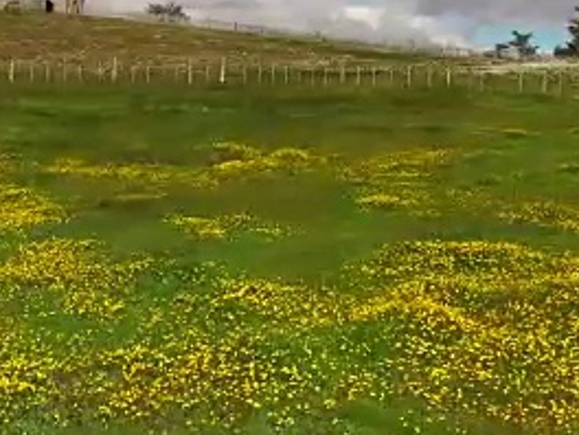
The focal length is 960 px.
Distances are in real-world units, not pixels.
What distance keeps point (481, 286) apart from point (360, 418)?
913 centimetres

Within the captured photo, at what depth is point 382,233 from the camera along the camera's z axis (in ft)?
106

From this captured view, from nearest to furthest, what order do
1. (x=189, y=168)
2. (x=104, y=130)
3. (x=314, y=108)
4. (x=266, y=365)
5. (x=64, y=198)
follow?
(x=266, y=365)
(x=64, y=198)
(x=189, y=168)
(x=104, y=130)
(x=314, y=108)

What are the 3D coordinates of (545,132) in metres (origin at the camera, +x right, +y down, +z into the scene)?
(14.09, -4.75, 55.79)

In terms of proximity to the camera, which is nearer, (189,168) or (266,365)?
(266,365)

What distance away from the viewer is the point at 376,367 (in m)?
21.3

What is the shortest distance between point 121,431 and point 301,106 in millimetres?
50117

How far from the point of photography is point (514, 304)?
25689 millimetres

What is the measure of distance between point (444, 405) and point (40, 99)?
55.1m

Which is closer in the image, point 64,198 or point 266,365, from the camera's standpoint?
point 266,365

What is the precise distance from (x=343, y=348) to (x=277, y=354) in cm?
162

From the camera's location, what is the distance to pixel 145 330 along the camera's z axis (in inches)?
908

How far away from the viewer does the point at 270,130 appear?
5591 cm

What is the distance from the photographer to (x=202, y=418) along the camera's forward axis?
18684 millimetres

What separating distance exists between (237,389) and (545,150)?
107 ft

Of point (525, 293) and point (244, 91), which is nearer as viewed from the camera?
point (525, 293)

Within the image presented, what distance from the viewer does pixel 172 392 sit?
19.7 metres

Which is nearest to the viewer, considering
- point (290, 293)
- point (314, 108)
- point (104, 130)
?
point (290, 293)

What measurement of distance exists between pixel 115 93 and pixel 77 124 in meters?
17.6

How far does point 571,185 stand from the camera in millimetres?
41291

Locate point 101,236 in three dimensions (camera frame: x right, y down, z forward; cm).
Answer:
(-625, 63, 3144)

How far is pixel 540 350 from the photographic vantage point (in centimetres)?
2258

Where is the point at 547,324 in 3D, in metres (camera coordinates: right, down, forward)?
(6.14, 2.56, 24.21)
